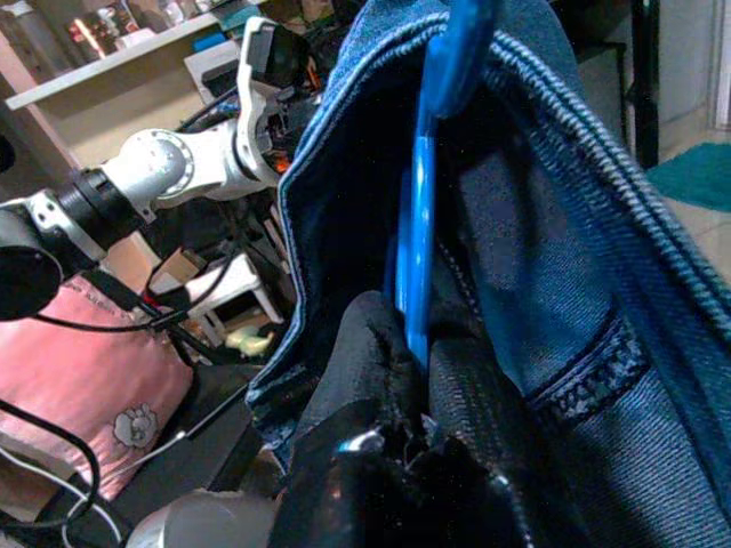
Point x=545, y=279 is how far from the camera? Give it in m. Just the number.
0.112
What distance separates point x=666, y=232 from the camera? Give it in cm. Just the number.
6.4
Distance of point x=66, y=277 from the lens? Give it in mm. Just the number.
332
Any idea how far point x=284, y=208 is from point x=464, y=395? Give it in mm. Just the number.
69
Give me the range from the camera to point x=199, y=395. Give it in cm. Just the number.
88.5
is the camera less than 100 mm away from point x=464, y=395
Yes
